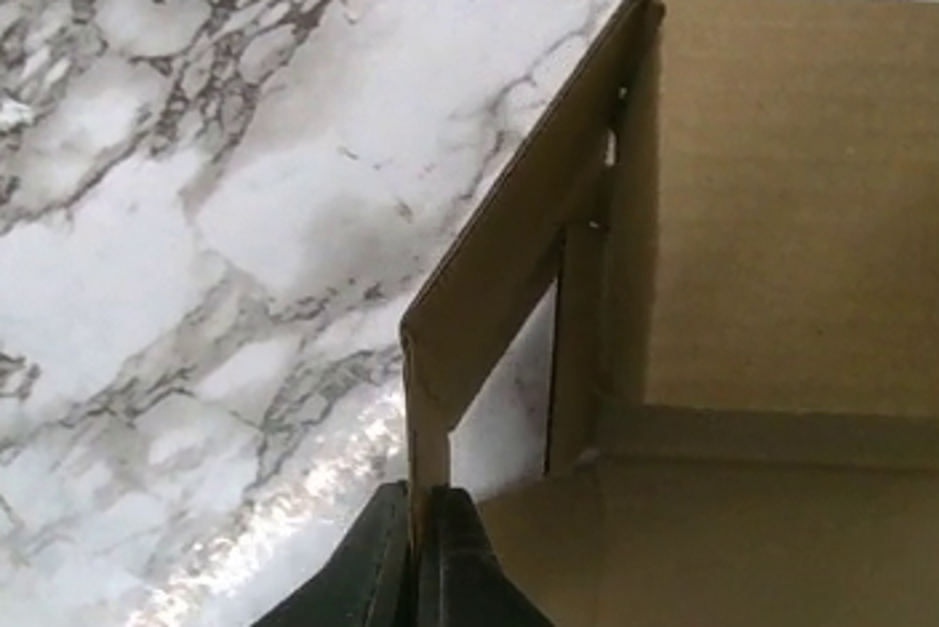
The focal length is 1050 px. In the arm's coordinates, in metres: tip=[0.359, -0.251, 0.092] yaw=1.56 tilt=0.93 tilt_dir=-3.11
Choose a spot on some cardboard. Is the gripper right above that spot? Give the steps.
Cardboard: at (897, 260)
Where the gripper would land: (461, 483)
Error right in the picture ≈ 0.060 m
Error up in the picture ≈ 0.032 m
Picture right, in the arm's axes = (cos(yaw), sin(yaw)) = (cos(1.56), sin(1.56)) = (0.011, 1.000)
Picture up, in the arm's axes = (-sin(yaw), cos(yaw)) = (-1.000, 0.011)
Move = error right * picture right + error up * picture up = 0.060 * (0.011, 1.000) + 0.032 * (-1.000, 0.011) = (-0.031, 0.060) m
Goal = tip + move = (0.359, -0.251) + (-0.031, 0.060) = (0.328, -0.191) m
Length of the move = sqrt((-0.031)^2 + 0.060^2) = 0.068 m
Lined up (within 0.02 m)? 0.068 >= 0.02, so no
